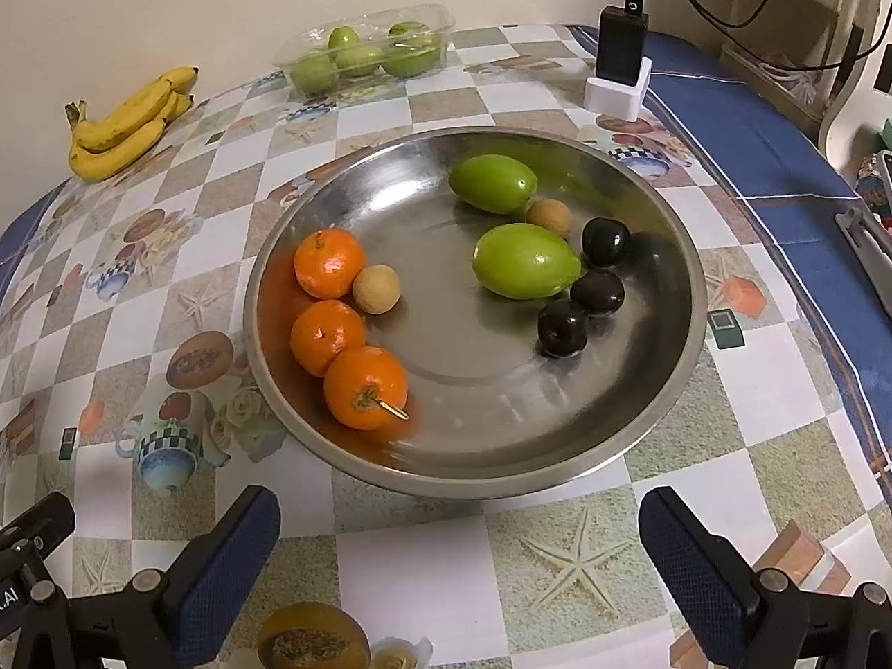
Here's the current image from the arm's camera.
Q1. Scanned at equal distance, which of the silver bowl at (506, 418) or the green fruit at (521, 262) would fill more pixels of a time-of-flight sensor's image?
A: the green fruit
B: the silver bowl
A1. B

Q2. Were this image turned on its side clockwise, would the small tan fruit at (375, 290) be shown above or below the green fruit at (521, 262)?
A: below
B: above
A2. B

Q3. To pan the camera from the green fruit at (521, 262) toward the green mango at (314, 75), which way should it not turn, right or left?
A: right
B: left
A3. A

Q4. With y measured upward from the image's bottom edge, which of the green mango or the green fruit at (521, 262) comes first when sorting by y descending?
A: the green mango
B: the green fruit
A4. A

Q5. Pulled directly away from the camera, would the small tan fruit at (375, 290) lead the way ahead of the green mango?
A: yes
B: no
A5. B

Q6. If the camera may only move in a straight line, which of the green fruit at (521, 262) or the green mango is the longer trip to bump?
A: the green mango
B: the green fruit
A6. A

